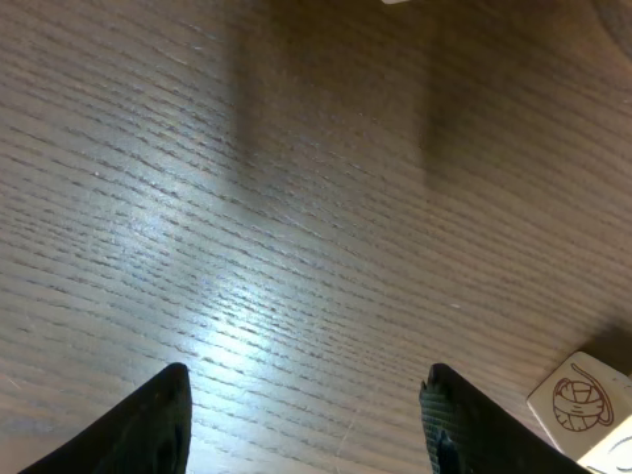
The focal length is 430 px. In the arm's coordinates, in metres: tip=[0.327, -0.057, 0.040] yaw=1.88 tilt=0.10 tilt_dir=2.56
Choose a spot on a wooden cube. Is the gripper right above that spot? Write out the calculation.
Wooden cube: at (599, 416)
Where the gripper would land: (289, 280)
Gap right in the picture ~ 0.102 m
Gap up in the picture ~ -0.041 m
Picture right, in the arm's axes = (cos(yaw), sin(yaw)) = (cos(1.88), sin(1.88)) = (-0.304, 0.953)
Picture up, in the arm's axes = (-sin(yaw), cos(yaw)) = (-0.953, -0.304)
Move = gap right * picture right + gap up * picture up = 0.102 * (-0.304, 0.953) + (-0.041) * (-0.953, -0.304) = (0.008, 0.110) m
Target = tip + move = (0.327, -0.057) + (0.008, 0.110) = (0.335, 0.053) m
Length of the move = sqrt(0.008**2 + 0.110**2) = 0.110 m
Lined up (within 0.02 m)? 0.110 >= 0.02, so no
